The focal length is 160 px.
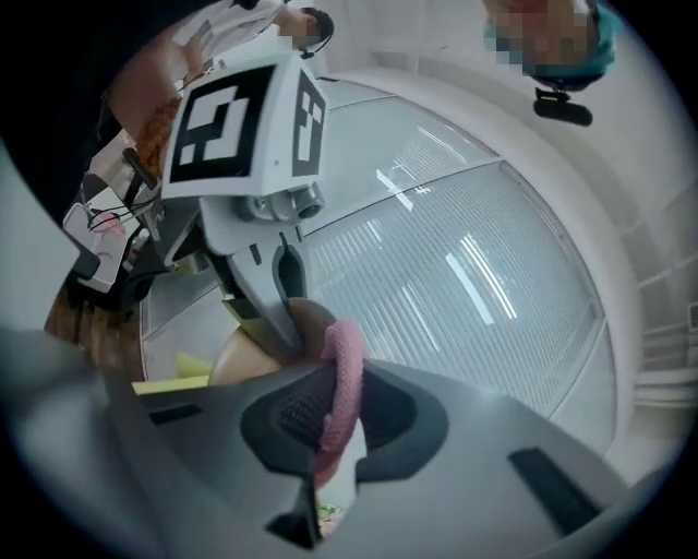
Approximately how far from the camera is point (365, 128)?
78.5 centimetres

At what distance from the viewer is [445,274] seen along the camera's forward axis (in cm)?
48.8

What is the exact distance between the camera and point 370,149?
27.80 inches

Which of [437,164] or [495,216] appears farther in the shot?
[437,164]

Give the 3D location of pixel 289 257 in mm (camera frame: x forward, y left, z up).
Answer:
(143, 53, 18)

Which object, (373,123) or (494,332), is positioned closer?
(494,332)

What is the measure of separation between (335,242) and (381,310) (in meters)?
0.277

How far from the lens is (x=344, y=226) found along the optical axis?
581mm

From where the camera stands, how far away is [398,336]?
17.82 inches

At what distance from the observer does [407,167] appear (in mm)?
636

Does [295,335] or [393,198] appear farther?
[393,198]

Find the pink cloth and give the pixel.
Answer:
(344, 383)

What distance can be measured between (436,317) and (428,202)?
1.419ft

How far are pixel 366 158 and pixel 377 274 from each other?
576 mm

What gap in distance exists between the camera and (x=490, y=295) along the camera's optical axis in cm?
44.7

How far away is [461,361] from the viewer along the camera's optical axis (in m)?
0.401

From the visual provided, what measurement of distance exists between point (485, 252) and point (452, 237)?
142mm

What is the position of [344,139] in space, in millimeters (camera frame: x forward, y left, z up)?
(762, 25, 768)
